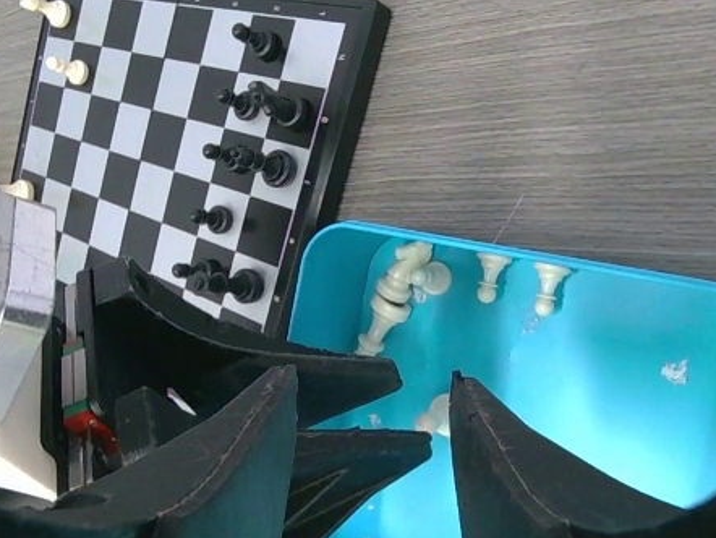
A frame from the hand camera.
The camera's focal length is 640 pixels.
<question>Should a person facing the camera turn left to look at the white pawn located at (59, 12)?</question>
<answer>no</answer>
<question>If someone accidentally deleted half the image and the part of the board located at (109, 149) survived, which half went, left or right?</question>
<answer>right</answer>
